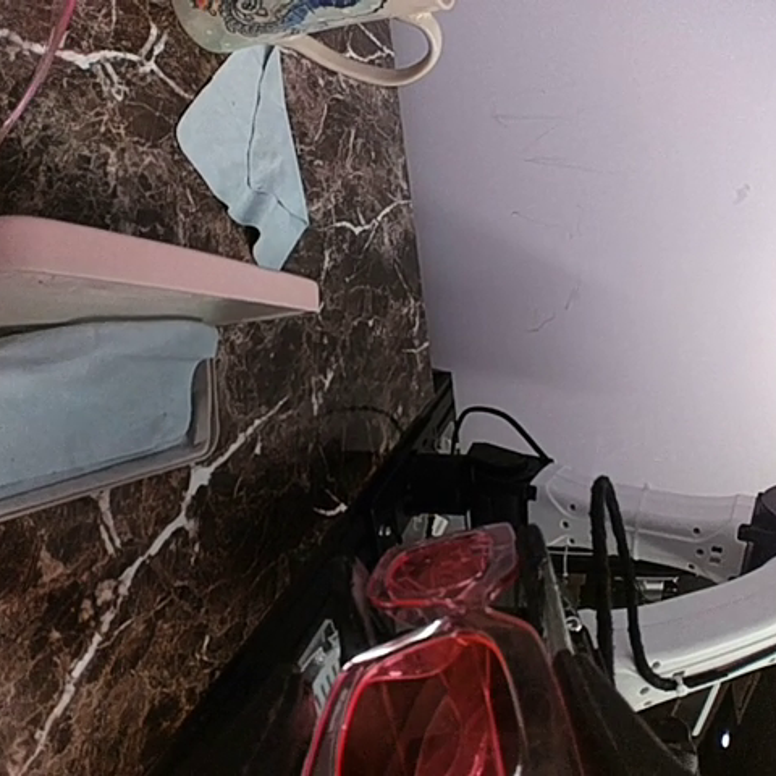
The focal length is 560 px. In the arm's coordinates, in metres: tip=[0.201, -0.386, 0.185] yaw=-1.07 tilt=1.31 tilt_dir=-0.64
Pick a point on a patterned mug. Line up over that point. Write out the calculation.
Patterned mug: pixel (220, 25)
Spot straight below the gripper: (369, 675)
Offset right in the picture ≈ 0.110 m (measured in the arm's xy plane; from this camera angle, the point appears left of the landing spot)
Offset up in the picture ≈ 0.251 m
Picture right, in the arm's axes = (cos(yaw), sin(yaw)) = (cos(-1.07), sin(-1.07)) = (0.480, -0.877)
Picture up, in the arm's axes = (-sin(yaw), cos(yaw)) = (0.877, 0.480)
Move = offset right · picture right + offset up · picture up = 0.110 · (0.480, -0.877) + 0.251 · (0.877, 0.480) = (0.273, 0.024) m
Target = tip + move = (0.201, -0.386) + (0.273, 0.024) = (0.474, -0.362) m
Length of the move = √(0.273² + 0.024²) = 0.274 m
Lined up before moving (within 0.02 m)? 0.274 ≥ 0.02, so no
